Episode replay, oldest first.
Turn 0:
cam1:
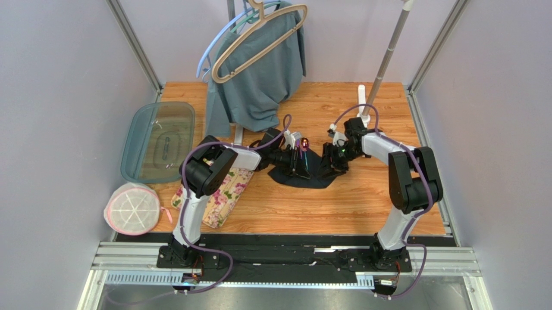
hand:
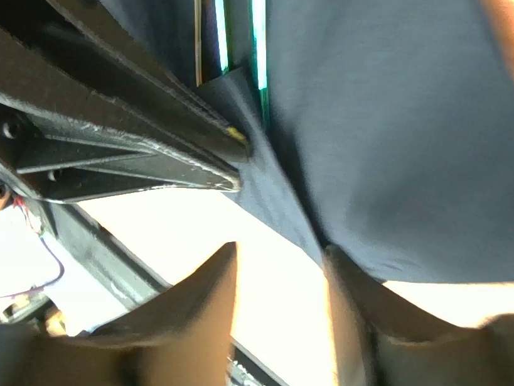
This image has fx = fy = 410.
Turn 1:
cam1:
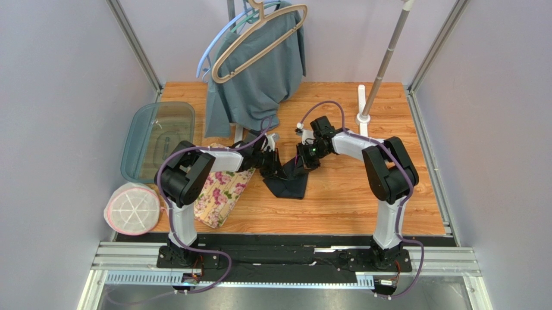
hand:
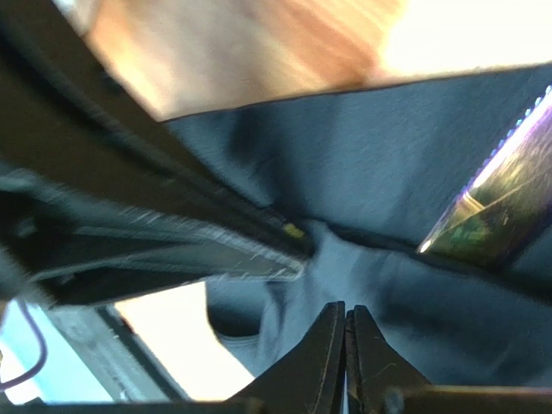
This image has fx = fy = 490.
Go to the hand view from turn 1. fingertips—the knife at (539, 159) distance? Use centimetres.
Estimated at 7.2 centimeters.
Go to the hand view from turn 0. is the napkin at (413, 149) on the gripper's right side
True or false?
true
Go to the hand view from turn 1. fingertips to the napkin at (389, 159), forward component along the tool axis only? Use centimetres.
2.4 centimeters or so.
